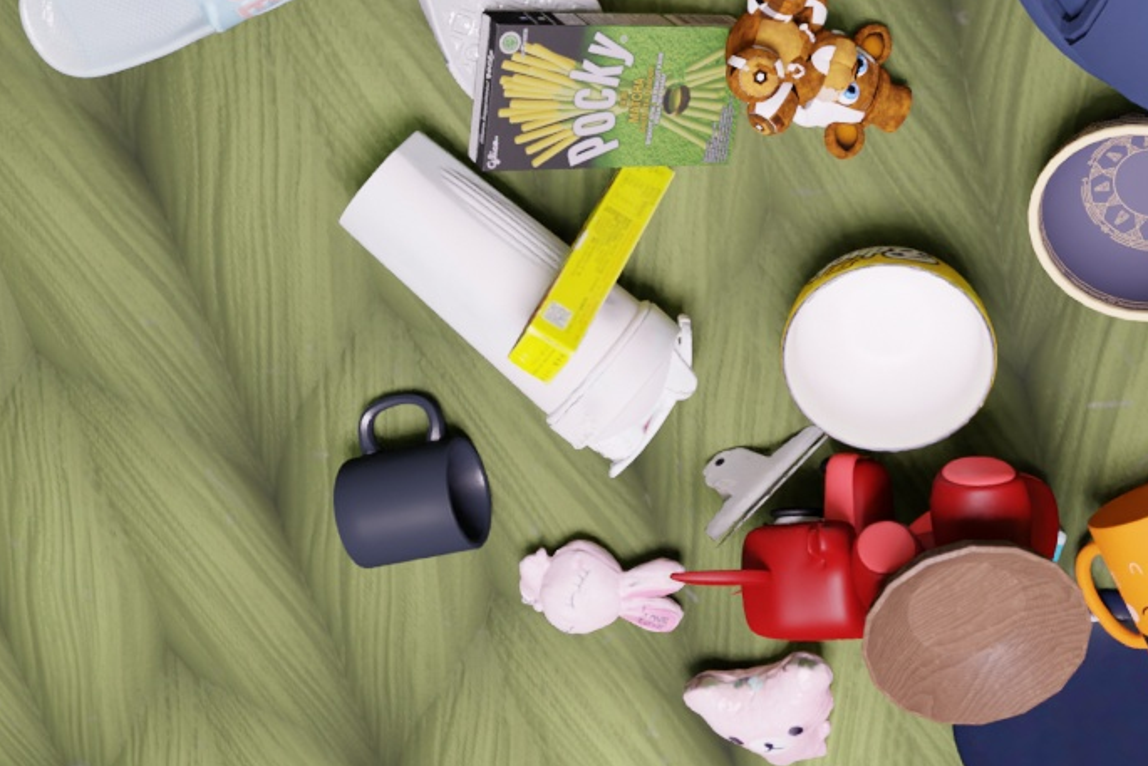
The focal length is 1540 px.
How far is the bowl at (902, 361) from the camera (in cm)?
87.5
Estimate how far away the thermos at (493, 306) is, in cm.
89.5
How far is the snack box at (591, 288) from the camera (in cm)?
84.7
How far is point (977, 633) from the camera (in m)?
0.78
